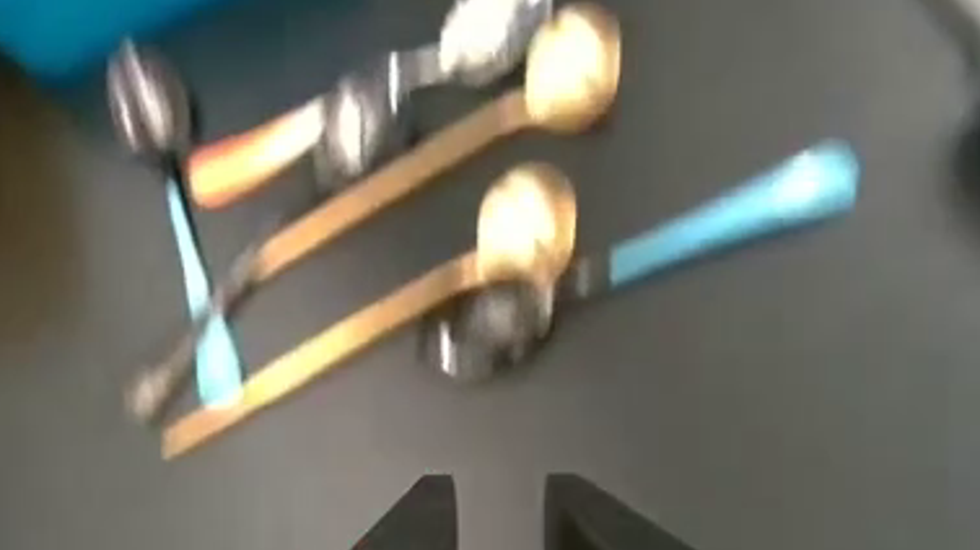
1. For someone standing in front of the camera and facing it, is the teal handle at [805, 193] to their right or left?
left
2. If the gold spoon at [527, 211] tows the silver spoon at [141, 81] behind it, which way is the pair heading in the image, left or right?
right
3. If the silver spoon at [141, 81] is the target, which direction of camera turn would correct the aim, right or left?
left
4. If the image were cropped to keep only x >= width / 2, would the teal handle be cut out?
no
